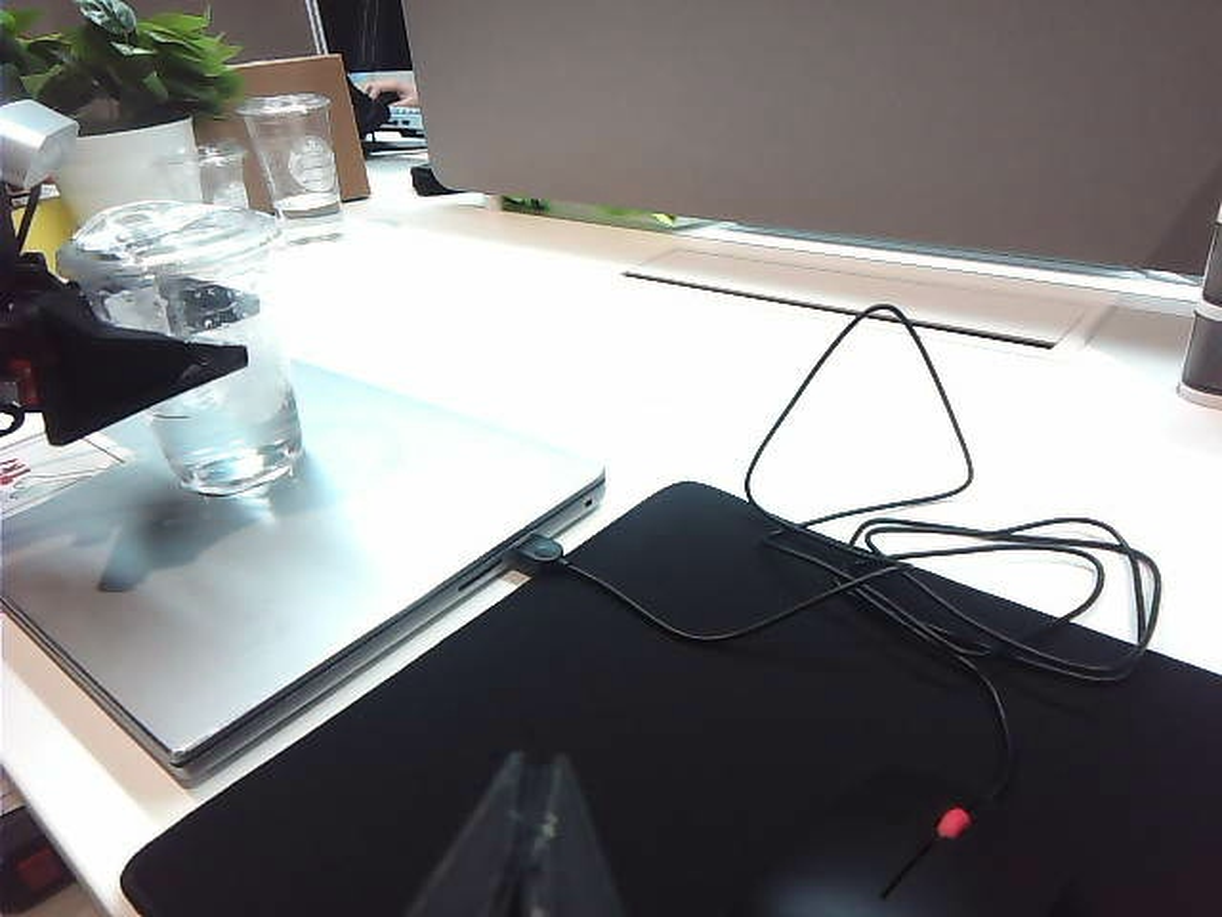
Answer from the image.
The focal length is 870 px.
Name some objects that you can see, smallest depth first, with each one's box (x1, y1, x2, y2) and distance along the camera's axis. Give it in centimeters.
1. black desk mat: [122, 483, 1222, 917], 28.6 cm
2. silver laptop: [0, 367, 603, 781], 35.1 cm
3. black cable: [512, 304, 1161, 812], 37.5 cm
4. green potted plant: [0, 0, 241, 220], 80.3 cm
5. brown cardboard box: [195, 55, 370, 210], 105.4 cm
6. silver laptop: [348, 71, 424, 134], 159.2 cm

